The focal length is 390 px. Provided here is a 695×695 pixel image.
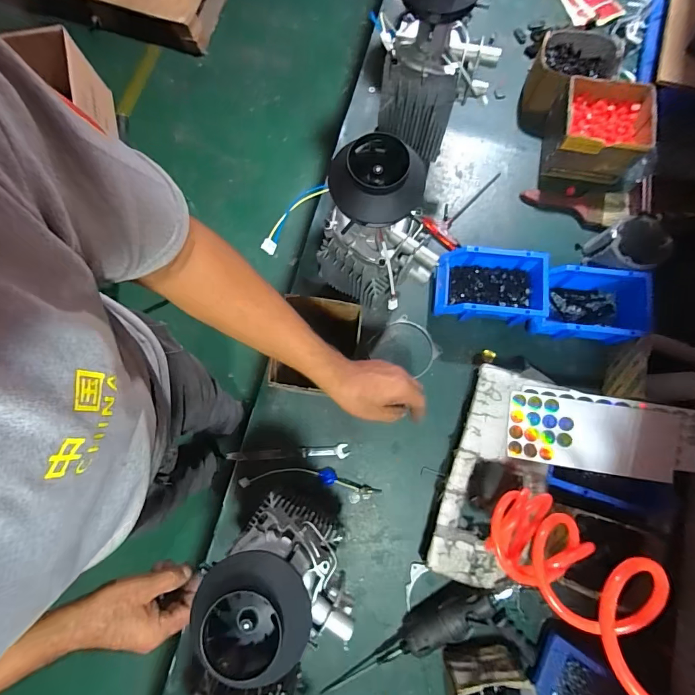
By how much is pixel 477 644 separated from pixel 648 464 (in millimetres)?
425

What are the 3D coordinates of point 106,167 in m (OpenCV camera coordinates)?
(-0.134, -0.100, 0.214)

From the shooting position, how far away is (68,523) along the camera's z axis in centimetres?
27.8

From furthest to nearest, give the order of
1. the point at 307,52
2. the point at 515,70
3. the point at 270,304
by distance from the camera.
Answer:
1. the point at 307,52
2. the point at 515,70
3. the point at 270,304

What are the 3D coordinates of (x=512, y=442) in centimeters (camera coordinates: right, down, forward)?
(26.3, 15.1, 61.4)

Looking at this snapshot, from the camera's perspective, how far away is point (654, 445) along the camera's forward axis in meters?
0.684

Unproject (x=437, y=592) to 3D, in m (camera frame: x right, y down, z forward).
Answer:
(0.146, 0.395, 0.621)

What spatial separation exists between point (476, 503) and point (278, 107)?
5.442ft

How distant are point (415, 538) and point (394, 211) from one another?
1.719 ft

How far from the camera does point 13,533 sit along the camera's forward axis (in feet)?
0.731

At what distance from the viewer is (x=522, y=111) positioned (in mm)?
781

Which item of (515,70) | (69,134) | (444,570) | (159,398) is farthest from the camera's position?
(515,70)

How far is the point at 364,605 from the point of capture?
63.2 centimetres

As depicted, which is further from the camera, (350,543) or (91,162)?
(350,543)

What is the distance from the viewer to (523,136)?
2.583 feet

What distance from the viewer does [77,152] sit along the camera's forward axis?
20.1 centimetres

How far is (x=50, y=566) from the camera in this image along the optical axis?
27.7cm

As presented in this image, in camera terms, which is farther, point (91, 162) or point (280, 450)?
point (280, 450)

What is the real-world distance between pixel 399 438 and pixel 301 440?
0.566 feet

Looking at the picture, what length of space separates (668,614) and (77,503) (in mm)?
864

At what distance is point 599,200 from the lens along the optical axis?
0.738 metres

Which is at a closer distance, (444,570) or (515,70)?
(444,570)

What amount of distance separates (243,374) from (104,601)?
3.285 feet
